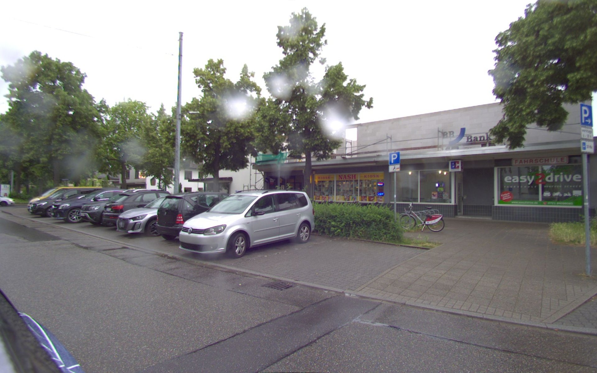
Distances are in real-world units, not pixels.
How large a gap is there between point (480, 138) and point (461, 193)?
11.9ft

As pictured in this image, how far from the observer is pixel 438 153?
57.7ft

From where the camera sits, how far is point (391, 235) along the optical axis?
989 centimetres

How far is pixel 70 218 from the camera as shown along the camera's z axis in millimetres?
15612

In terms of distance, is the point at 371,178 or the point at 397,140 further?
the point at 371,178

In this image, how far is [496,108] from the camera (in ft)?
55.3

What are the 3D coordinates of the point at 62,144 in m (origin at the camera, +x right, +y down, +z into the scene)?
(-19.65, -3.38, 26.34)

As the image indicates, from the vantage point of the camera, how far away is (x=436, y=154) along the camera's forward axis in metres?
17.7

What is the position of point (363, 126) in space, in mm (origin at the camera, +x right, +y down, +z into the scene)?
(4911, -4045, 21927)

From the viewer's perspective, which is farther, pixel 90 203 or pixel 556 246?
pixel 90 203

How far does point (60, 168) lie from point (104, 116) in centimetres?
735

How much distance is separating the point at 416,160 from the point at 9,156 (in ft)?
162

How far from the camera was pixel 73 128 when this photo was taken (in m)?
27.9

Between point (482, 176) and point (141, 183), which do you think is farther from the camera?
point (141, 183)

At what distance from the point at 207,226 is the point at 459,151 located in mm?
14877

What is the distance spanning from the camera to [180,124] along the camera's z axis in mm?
18702

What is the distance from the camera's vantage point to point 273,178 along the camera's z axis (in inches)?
1110

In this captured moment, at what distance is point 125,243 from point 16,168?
44.9 m

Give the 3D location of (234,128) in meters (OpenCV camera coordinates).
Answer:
(-3.96, -3.69, 20.75)

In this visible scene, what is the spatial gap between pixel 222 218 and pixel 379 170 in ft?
52.4

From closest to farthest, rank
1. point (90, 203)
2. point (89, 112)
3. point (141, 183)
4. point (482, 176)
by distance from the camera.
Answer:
point (90, 203), point (482, 176), point (89, 112), point (141, 183)

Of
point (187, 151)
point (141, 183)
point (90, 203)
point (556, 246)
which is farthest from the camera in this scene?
point (141, 183)

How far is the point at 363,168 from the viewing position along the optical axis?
22.2 m
